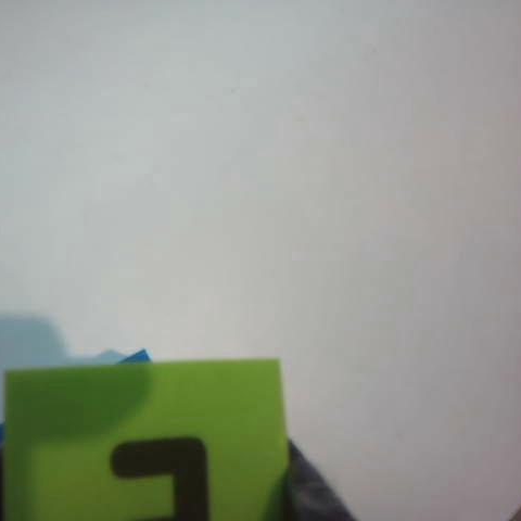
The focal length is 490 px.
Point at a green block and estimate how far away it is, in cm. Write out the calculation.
Pixel: (172, 440)
Opposite edges: (4, 440), (286, 440)
Size in the image = 286 − 4 = 282 px
Physical size ≈ 4.8 cm
Distance = focal length × physical size / size in the image = 490 × 4.8 / 282 = 8.3 cm
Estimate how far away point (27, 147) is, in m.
0.197
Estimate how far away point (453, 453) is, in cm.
20.7
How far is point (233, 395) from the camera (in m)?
0.089
